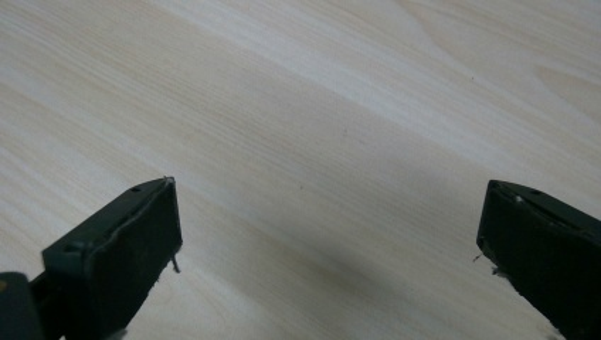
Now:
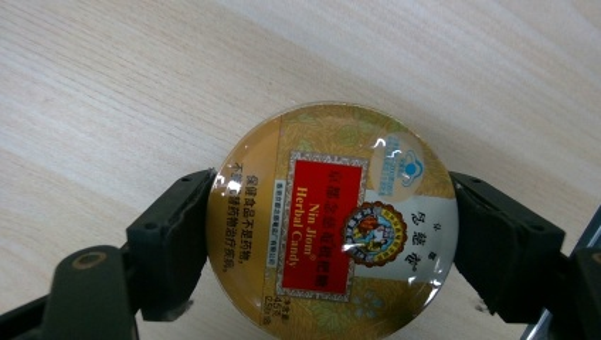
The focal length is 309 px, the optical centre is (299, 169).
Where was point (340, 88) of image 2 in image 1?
[392, 142]
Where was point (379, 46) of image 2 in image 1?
[416, 117]
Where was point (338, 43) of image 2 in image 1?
[389, 115]
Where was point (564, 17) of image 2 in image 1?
[536, 105]
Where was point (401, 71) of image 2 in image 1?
[433, 133]
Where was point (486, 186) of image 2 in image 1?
on the gripper
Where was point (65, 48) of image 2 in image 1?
[214, 112]
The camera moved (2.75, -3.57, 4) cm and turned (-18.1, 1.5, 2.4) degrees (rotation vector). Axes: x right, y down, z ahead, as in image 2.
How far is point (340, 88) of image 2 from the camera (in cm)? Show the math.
Same point in image 1: (392, 142)
Lens distortion: small
Corrected for the turn = (392, 142) rotated by (18.1, -1.5, -2.4) degrees = (387, 34)
Shift in y = 34 - 88 = -54 px
Pixels from centre = 34 - 169 = -135 px
Depth = (focal length * move down - pixels from centre * move ahead) / shift = (309 * (-3.57) - (-135) * 4) / (-54) = (-1103.13 - (-540)) / (-54) = -563.13 / (-54) = 10.4 cm
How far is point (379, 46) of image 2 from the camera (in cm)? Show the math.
Same point in image 1: (416, 117)
Lens distortion: small
Corrected for the turn = (416, 117) rotated by (18.1, -1.5, -2.4) degrees = (415, 3)
Shift in y = 3 - 46 = -43 px
Pixels from centre = 3 - 169 = -166 px
Depth = (focal length * move down - pixels from centre * move ahead) / shift = (309 * (-3.57) - (-166) * 4) / (-43) = (-1103.13 - (-664)) / (-43) = -439.13 / (-43) = 10.2 cm
